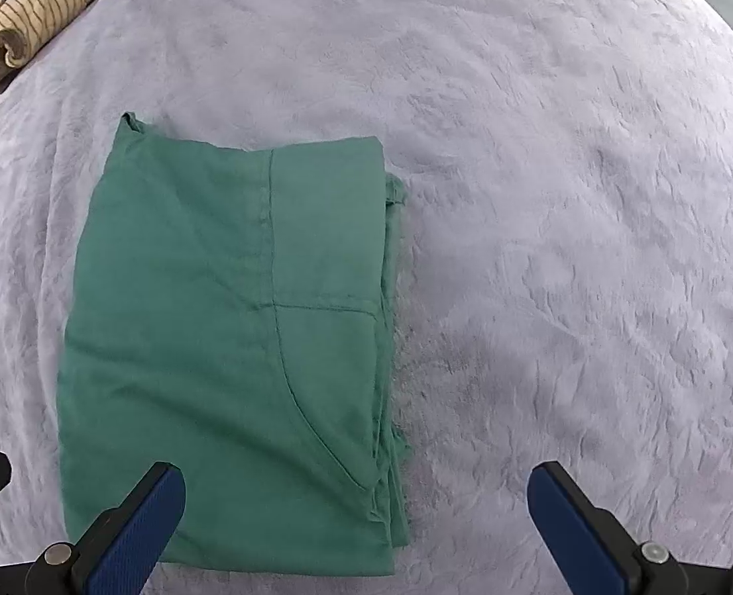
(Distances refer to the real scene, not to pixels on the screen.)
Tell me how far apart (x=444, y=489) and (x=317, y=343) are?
0.12 metres

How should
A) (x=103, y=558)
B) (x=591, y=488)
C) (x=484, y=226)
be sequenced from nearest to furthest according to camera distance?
(x=103, y=558)
(x=591, y=488)
(x=484, y=226)

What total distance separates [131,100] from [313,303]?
13.72 inches

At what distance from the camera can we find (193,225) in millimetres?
282

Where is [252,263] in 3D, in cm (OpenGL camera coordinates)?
(-7.4, 2.3, -25.9)

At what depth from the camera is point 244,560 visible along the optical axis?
0.626ft

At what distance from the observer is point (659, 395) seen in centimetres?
21.5

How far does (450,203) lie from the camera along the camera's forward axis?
0.28m

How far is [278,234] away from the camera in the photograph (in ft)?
0.86

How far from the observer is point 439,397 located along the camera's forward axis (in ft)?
0.81

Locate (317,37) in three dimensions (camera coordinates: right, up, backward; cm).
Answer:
(-4.6, 26.5, -35.1)

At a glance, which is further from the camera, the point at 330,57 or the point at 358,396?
the point at 330,57

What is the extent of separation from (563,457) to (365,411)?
128 millimetres

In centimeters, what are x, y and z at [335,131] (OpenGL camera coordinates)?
(-2.4, 13.6, -31.4)

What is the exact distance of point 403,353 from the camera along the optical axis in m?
0.26

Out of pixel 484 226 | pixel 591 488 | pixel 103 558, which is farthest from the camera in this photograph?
pixel 484 226

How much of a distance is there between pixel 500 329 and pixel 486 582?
0.16 meters

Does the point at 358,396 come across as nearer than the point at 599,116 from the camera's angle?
Yes

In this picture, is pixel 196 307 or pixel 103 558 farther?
pixel 196 307

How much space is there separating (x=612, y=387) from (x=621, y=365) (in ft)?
0.06

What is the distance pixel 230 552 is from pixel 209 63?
1.457 ft

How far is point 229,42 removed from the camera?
370mm

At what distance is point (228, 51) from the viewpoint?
0.37 meters
